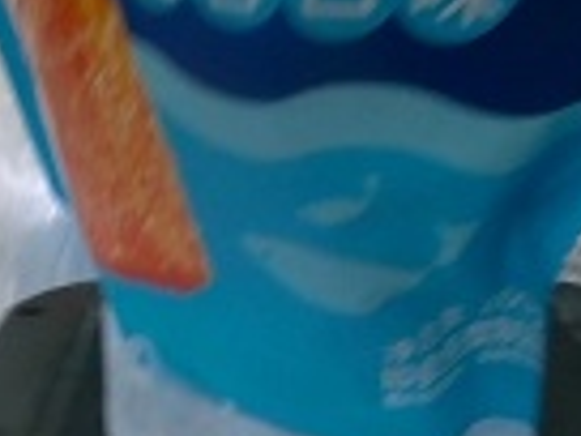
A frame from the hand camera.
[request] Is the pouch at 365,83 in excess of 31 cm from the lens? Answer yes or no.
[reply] No.
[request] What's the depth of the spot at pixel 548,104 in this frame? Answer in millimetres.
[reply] Approx. 132 mm.
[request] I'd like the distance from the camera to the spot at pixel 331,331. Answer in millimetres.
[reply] Approx. 164 mm.
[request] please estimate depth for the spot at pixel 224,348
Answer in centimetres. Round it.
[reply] Approx. 19 cm.
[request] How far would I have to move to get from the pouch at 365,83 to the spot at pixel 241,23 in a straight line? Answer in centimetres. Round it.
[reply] Approx. 2 cm.
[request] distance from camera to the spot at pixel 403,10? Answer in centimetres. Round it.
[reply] Approx. 12 cm.
